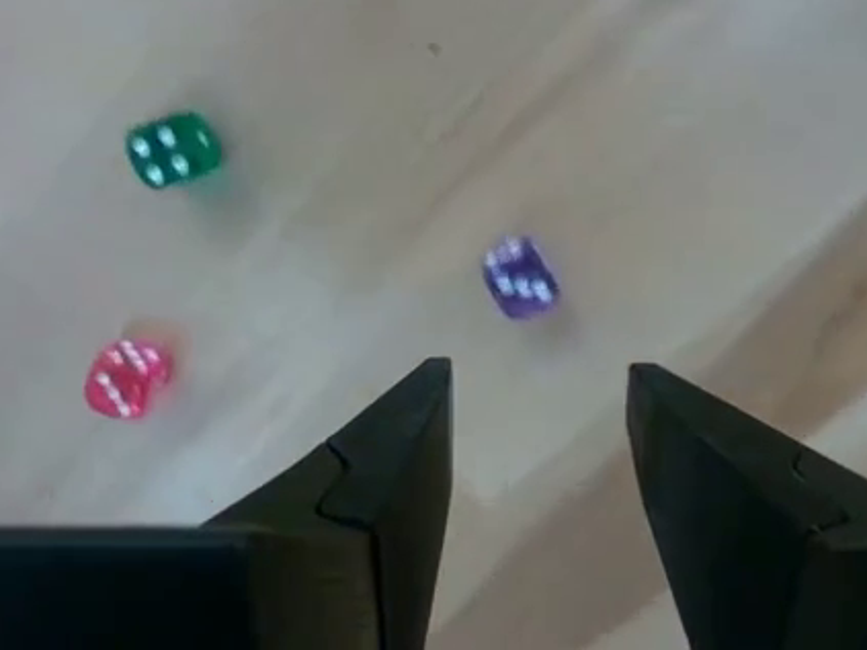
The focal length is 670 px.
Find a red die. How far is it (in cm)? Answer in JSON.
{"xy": [132, 370], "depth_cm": 15.5}
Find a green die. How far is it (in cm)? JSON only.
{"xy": [173, 146], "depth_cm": 13.6}
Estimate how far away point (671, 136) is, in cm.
14.9
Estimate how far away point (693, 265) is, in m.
0.159
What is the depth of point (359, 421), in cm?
8.4
